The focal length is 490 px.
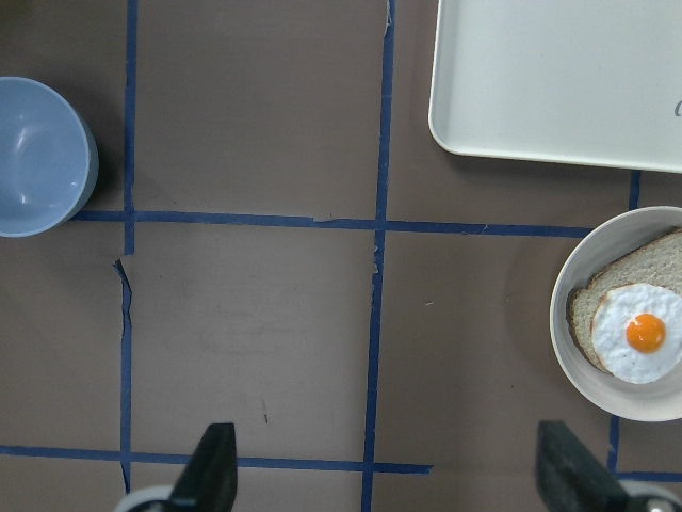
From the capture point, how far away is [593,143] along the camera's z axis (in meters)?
0.47

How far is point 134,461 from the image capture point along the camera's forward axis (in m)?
0.49

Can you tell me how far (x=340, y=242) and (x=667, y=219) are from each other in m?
0.30

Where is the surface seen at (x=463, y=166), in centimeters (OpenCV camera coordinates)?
(11.2, -8.4, 47.1)

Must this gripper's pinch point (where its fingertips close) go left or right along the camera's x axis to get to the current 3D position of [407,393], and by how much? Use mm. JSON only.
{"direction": "right", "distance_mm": 49}

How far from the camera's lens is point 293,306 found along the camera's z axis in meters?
0.48

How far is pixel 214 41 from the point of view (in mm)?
465

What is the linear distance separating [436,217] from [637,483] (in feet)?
1.10

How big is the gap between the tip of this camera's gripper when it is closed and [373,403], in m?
0.34

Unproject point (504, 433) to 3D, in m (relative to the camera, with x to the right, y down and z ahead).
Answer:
(0.157, 0.177, 0.488)

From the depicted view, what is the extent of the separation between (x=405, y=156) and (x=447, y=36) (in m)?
0.12

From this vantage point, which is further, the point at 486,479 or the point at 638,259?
the point at 486,479

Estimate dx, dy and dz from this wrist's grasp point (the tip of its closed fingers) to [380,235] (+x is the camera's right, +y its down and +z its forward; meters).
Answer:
(0.022, -0.078, 0.316)

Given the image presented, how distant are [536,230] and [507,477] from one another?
24.6 cm

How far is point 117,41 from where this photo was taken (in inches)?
18.35

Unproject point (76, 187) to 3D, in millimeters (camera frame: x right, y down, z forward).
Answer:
(-256, -64, 467)

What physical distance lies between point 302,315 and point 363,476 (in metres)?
0.17

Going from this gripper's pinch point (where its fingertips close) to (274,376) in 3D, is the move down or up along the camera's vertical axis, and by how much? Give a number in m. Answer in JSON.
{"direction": "down", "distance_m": 0.061}

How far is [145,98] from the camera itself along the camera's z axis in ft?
1.54

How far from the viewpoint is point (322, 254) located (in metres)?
0.48

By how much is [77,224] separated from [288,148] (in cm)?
21.8

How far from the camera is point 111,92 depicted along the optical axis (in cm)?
46.9

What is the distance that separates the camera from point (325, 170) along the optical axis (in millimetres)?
472
